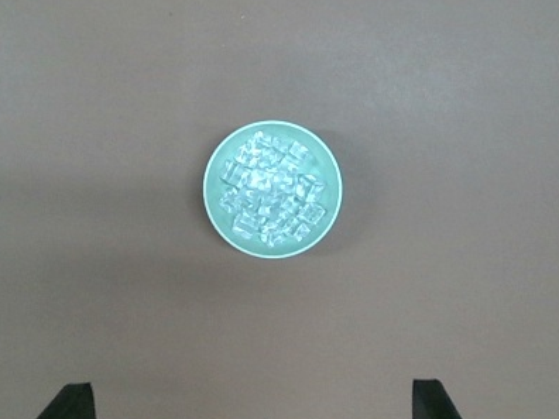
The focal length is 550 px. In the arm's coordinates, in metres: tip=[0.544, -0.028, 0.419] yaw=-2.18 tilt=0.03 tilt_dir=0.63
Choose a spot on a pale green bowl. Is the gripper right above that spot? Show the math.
Pale green bowl: pixel (322, 165)
Where the gripper would land: (286, 209)
Offset right in the image ≈ 0.037 m
Offset up in the image ≈ 0.044 m
Image right, in the arm's axes = (cos(yaw), sin(yaw)) = (cos(-2.18), sin(-2.18)) = (-0.572, -0.820)
Image up, in the arm's axes = (-sin(yaw), cos(yaw)) = (0.820, -0.572)
Move = offset right × image right + offset up × image up = 0.037 × (-0.572, -0.820) + 0.044 × (0.820, -0.572) = (0.015, -0.056) m
Goal = tip + move = (0.544, -0.028) + (0.015, -0.056) = (0.559, -0.084) m
Distance to move = √(0.015² + (-0.056)²) = 0.058 m
Lined up (within 0.02 m)? 0.058 ≥ 0.02, so no
